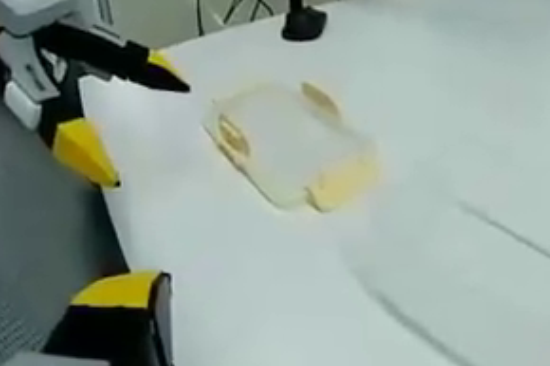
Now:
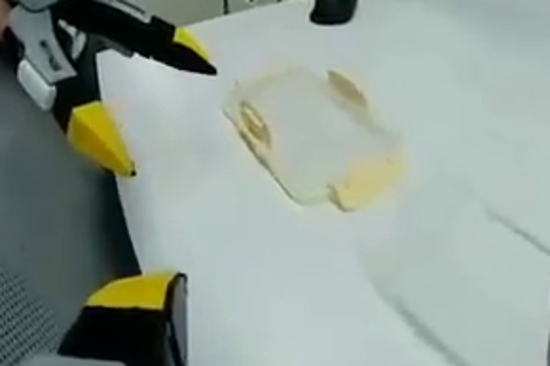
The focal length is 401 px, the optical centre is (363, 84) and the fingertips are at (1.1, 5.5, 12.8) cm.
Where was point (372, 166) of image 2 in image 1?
[346, 168]
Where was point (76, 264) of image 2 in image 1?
[69, 274]
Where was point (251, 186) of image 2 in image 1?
[231, 193]
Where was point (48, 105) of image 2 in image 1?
[34, 124]
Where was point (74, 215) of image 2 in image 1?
[64, 228]
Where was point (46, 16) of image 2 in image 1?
[29, 42]
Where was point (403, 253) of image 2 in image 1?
[380, 249]
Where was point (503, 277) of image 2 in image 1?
[483, 268]
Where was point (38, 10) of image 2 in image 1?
[22, 36]
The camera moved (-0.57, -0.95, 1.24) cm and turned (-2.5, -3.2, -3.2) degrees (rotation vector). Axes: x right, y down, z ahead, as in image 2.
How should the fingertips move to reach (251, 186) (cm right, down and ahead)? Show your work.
Same point in image 1: (231, 193)
Lens distortion: too large to triangulate
Depth ~ 29.5 cm
Right of the camera ~ -8.7 cm
Down from the camera ~ 8.0 cm
Offset = (right, down, depth) - fingertips = (-8.7, 8.0, 29.5) - (1.1, 5.5, 12.8) = (-9.8, 2.5, 16.7) cm
Between the fingers? no
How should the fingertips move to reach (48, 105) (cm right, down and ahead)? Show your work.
Same point in image 1: (34, 124)
Lens distortion: too large to triangulate
Depth ~ 18.5 cm
Right of the camera ~ -18.8 cm
Down from the camera ~ 1.3 cm
Offset = (right, down, depth) - fingertips = (-18.8, 1.3, 18.5) - (1.1, 5.5, 12.8) = (-19.9, -4.2, 5.7) cm
Between the fingers? no
